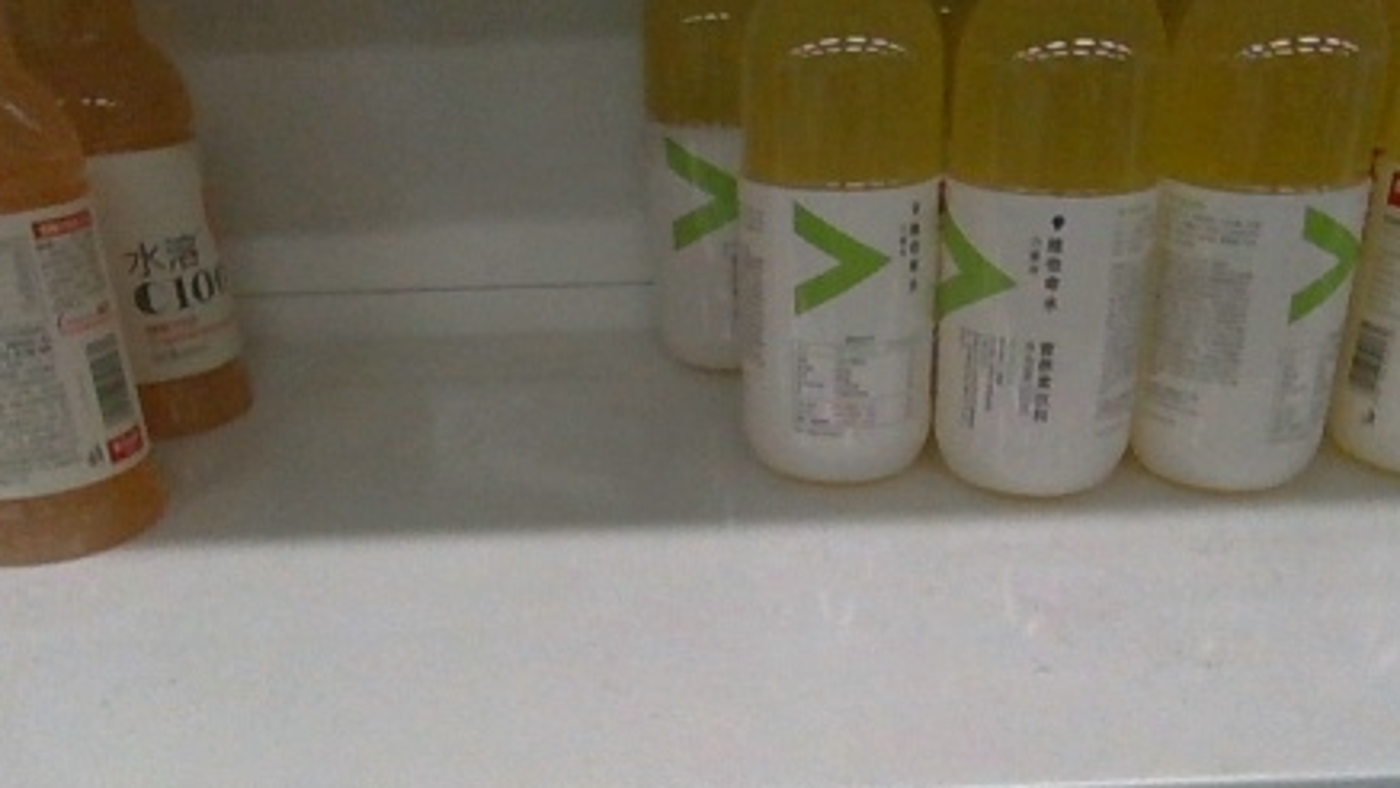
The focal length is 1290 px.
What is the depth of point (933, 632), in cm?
35.6
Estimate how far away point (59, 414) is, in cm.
37.5
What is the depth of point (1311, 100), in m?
0.367
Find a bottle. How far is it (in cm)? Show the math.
Pixel: (1279, 36)
Endpoints: (1164, 167), (1367, 191)
Apparent size = √((1367 − 1164)² + (191 − 167)²) = 204 px
Real size ≈ 6.1 cm
Depth = focal length × real size / apparent size = 1290 × 6.1 / 204 = 38.6 cm
